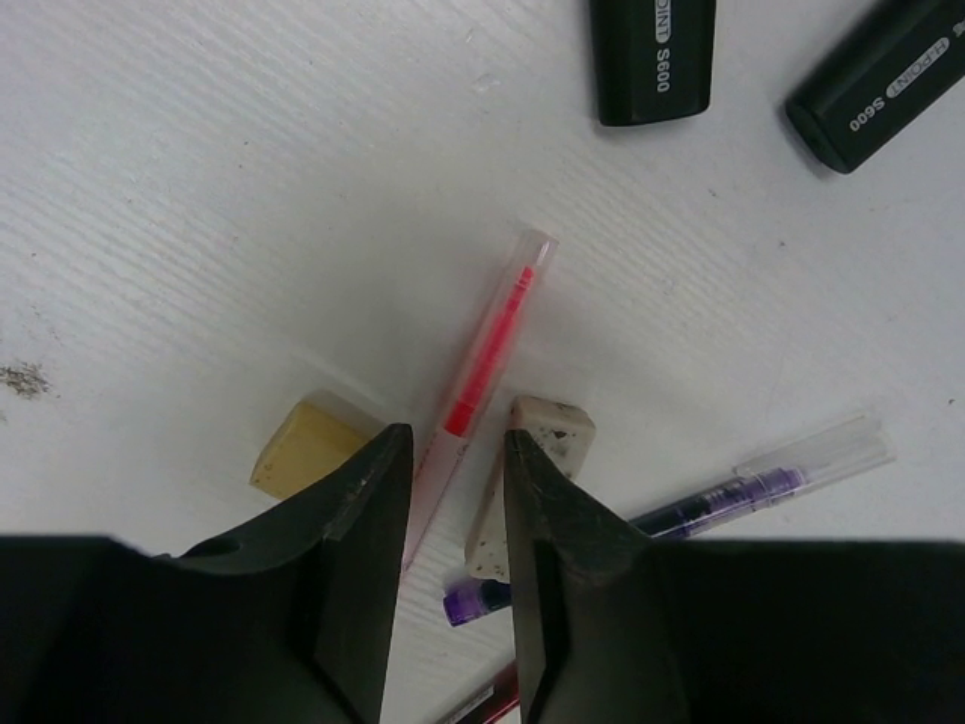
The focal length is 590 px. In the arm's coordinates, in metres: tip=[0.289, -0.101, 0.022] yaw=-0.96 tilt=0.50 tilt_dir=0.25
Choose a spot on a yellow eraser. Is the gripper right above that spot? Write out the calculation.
Yellow eraser: at (312, 444)
Spot straight below the gripper: (451, 424)
Offset right in the picture ≈ -0.035 m
Offset up in the picture ≈ 0.002 m
Picture right, in the arm's axes = (cos(yaw), sin(yaw)) = (cos(-0.96), sin(-0.96)) = (0.574, -0.819)
Picture up, in the arm's axes = (-sin(yaw), cos(yaw)) = (0.819, 0.574)
Move = offset right · picture right + offset up · picture up = -0.035 · (0.574, -0.819) + 0.002 · (0.819, 0.574) = (-0.018, 0.030) m
Goal = tip + move = (0.289, -0.101) + (-0.018, 0.030) = (0.271, -0.071) m
Distance to move = √((-0.018)² + 0.030²) = 0.035 m
Lined up (within 0.02 m)? 0.035 ≥ 0.02, so no
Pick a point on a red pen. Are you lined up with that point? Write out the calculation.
Red pen: at (490, 350)
Spot straight below the gripper: (451, 424)
Offset right in the picture ≈ 0.011 m
Offset up in the picture ≈ 0.021 m
Picture right, in the arm's axes = (cos(yaw), sin(yaw)) = (cos(-0.96), sin(-0.96)) = (0.574, -0.819)
Picture up, in the arm's axes = (-sin(yaw), cos(yaw)) = (0.819, 0.574)
Move = offset right · picture right + offset up · picture up = 0.011 · (0.574, -0.819) + 0.021 · (0.819, 0.574) = (0.024, 0.003) m
Goal = tip + move = (0.289, -0.101) + (0.024, 0.003) = (0.313, -0.098) m
Distance to move = √(0.024² + 0.003²) = 0.024 m
Lined up (within 0.02 m)? 0.024 ≥ 0.02, so no
